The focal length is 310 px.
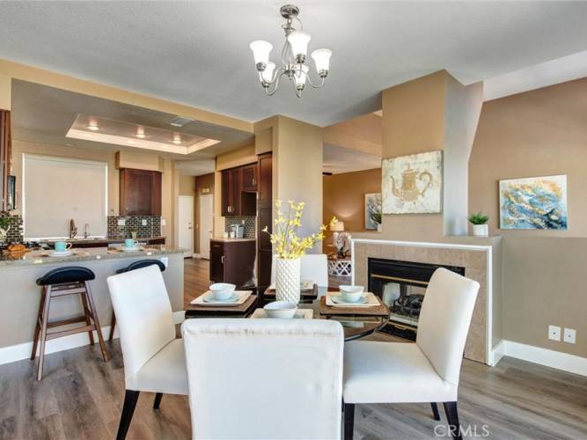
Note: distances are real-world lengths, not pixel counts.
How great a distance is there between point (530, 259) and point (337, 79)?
250 cm

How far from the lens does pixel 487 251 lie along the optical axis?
2617 millimetres

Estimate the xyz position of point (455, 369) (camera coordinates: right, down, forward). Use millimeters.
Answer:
(791, 727, 1487)

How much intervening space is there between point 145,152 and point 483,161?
19.3 ft

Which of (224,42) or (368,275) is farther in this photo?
(368,275)

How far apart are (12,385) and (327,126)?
183 inches

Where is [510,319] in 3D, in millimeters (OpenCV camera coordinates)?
(2034, 925, 2831)

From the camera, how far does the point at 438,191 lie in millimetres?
2913

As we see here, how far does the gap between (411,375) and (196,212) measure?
28.1 ft

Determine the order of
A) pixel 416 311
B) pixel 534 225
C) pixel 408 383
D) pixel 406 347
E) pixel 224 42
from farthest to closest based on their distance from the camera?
pixel 534 225, pixel 416 311, pixel 224 42, pixel 406 347, pixel 408 383

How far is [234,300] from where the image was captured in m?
1.85

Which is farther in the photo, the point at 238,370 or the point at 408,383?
the point at 408,383

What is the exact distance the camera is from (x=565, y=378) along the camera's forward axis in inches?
93.5

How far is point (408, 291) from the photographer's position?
325 cm

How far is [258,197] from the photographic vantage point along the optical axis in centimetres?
484

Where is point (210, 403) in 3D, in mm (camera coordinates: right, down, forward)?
(-290, 647, 1105)

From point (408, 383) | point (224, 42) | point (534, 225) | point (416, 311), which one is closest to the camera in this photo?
point (408, 383)

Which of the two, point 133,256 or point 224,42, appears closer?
point 224,42

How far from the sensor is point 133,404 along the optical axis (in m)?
1.61

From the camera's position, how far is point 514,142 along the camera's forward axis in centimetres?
430

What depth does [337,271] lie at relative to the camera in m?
6.80

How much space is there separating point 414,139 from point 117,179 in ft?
18.2

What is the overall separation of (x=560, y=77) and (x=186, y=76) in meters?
4.41
